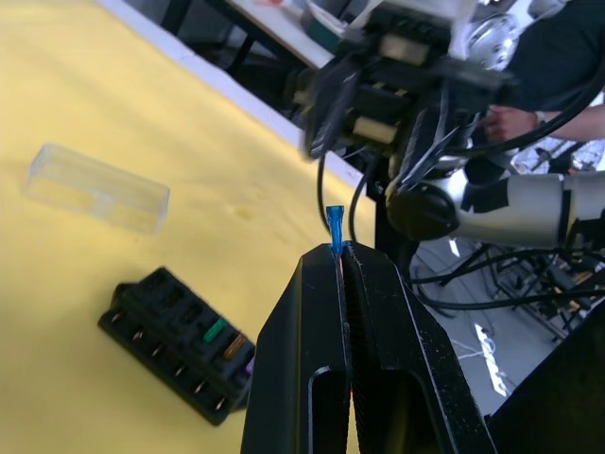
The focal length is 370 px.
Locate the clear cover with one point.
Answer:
(95, 187)

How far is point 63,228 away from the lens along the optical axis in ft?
0.83

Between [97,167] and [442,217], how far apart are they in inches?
11.74

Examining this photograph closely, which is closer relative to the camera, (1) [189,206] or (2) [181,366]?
(2) [181,366]

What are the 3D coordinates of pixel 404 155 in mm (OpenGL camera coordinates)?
(38, 24, -132)

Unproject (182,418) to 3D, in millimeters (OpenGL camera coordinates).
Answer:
(-65, -111, -207)

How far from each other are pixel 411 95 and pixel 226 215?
0.776ft

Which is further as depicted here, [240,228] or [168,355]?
[240,228]

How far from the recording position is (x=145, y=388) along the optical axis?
0.21 metres

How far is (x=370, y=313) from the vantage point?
0.07 m

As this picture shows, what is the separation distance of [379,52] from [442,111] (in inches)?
1.71

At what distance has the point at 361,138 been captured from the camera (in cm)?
18.3

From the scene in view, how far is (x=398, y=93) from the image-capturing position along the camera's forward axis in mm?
164

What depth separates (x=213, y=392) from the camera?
0.21 meters

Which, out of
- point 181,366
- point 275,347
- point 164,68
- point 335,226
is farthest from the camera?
point 164,68

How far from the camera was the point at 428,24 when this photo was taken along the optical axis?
16.7 centimetres

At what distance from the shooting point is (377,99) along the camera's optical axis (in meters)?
0.17

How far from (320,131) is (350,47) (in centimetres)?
6.0
